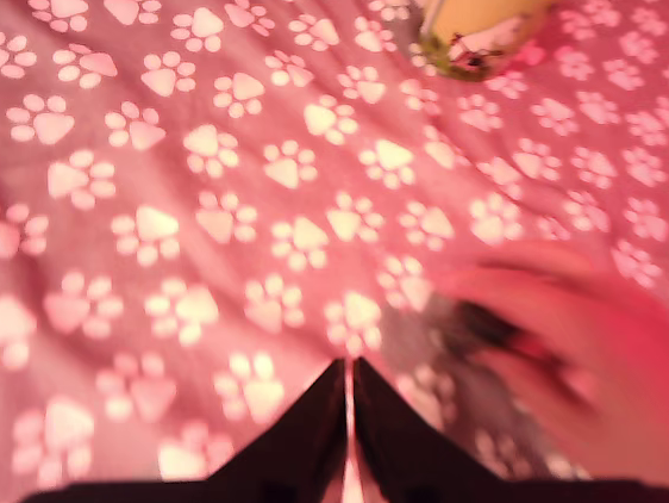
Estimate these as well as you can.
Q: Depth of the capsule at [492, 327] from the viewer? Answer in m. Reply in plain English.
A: It's roughly 0.285 m from the lens.
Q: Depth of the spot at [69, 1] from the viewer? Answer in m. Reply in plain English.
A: It's roughly 0.318 m from the lens.
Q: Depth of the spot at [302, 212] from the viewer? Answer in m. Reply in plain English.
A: It's roughly 0.299 m from the lens.
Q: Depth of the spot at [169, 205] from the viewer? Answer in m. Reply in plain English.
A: It's roughly 0.279 m from the lens.
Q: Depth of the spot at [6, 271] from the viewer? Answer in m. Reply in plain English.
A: It's roughly 0.241 m from the lens.
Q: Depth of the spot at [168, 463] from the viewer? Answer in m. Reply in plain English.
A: It's roughly 0.228 m from the lens.
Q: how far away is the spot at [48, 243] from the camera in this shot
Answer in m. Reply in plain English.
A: 0.255 m or so.
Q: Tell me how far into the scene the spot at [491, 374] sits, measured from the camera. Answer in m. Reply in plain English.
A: Estimated at 0.283 m.
